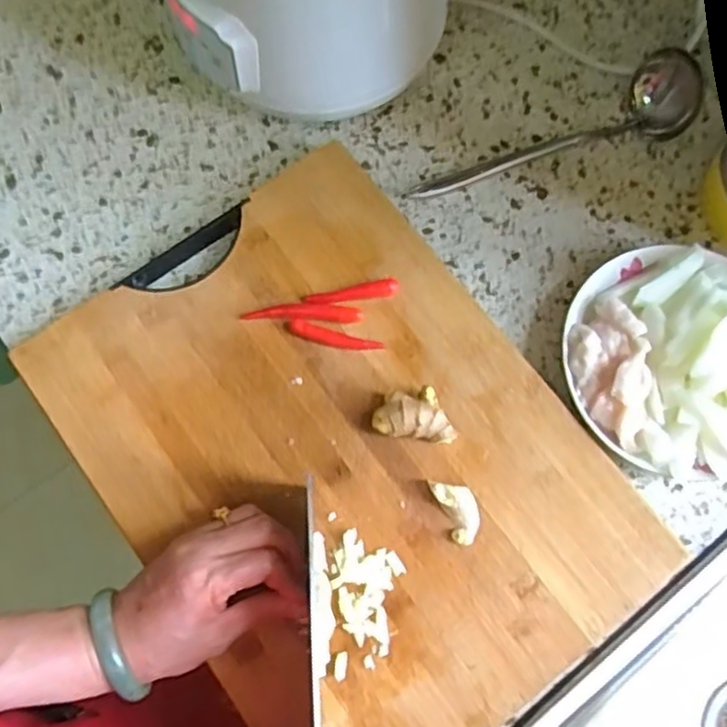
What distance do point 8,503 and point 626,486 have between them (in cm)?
108.8

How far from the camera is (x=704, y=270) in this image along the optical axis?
0.500 m

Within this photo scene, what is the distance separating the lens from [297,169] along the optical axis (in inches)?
21.16

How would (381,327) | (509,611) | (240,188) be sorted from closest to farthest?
(509,611) < (381,327) < (240,188)

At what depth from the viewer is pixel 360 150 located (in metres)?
0.566

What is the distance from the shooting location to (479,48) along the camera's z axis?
592mm

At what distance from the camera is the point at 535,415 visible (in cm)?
48.0

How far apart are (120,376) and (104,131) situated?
218 millimetres

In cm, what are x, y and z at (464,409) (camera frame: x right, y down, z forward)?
(7.0, 3.2, 48.0)

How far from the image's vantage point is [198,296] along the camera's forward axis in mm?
505

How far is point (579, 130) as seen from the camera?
0.569 metres

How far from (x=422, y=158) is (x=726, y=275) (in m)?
0.247

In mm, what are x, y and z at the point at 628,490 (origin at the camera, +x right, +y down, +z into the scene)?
(180, 86, 470)

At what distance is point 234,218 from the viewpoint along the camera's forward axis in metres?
0.532

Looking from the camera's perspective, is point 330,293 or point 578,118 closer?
point 330,293

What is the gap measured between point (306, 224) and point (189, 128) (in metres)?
0.145

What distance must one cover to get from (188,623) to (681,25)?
578 millimetres

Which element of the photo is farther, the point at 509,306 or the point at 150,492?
the point at 509,306

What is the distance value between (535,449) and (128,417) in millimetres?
283

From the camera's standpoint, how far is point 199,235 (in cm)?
52.7

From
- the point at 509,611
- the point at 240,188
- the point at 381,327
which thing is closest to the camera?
the point at 509,611

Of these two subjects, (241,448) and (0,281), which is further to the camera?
(0,281)

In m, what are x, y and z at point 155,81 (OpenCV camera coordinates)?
(-0.176, -0.239, 0.584)
